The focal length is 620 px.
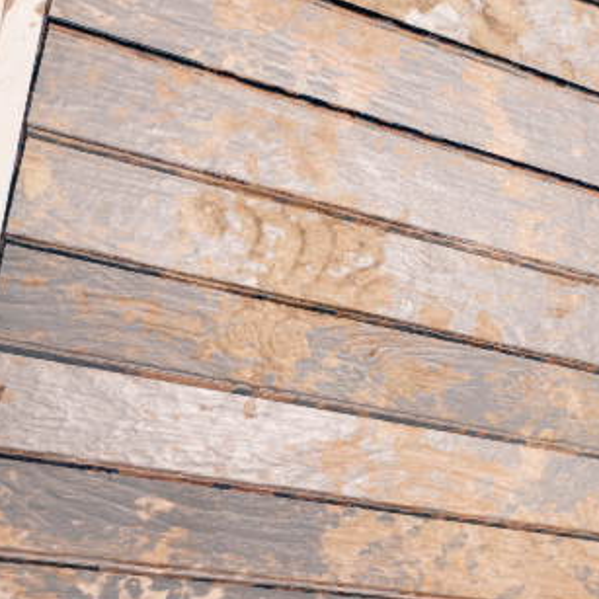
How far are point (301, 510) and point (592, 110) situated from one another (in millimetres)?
1187

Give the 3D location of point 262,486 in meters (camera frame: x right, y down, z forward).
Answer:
(-0.08, 0.42, 1.37)

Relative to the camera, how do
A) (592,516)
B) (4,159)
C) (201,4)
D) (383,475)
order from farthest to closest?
1. (592,516)
2. (383,475)
3. (201,4)
4. (4,159)

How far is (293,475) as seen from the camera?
54.6 inches

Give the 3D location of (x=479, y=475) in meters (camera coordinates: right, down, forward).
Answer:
(0.44, 0.43, 1.48)

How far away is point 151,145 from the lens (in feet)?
4.32

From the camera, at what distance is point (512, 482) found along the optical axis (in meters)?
1.49

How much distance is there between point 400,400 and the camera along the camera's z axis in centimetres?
143

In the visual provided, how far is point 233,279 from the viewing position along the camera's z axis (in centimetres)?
135

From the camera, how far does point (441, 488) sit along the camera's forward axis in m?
1.46

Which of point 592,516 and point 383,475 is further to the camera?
point 592,516

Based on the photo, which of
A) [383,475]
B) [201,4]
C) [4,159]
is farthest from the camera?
[383,475]

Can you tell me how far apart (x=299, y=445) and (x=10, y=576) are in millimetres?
654

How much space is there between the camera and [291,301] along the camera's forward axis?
4.54 feet

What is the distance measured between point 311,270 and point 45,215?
21.5 inches

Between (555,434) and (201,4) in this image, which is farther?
(555,434)

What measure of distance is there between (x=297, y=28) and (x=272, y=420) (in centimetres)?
85

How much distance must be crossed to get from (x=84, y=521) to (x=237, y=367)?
452mm

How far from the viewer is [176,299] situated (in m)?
1.35

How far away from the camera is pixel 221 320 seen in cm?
136

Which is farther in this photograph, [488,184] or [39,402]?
[488,184]

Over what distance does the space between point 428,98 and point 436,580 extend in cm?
114

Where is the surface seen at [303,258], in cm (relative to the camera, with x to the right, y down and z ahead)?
(1, -9, 139)
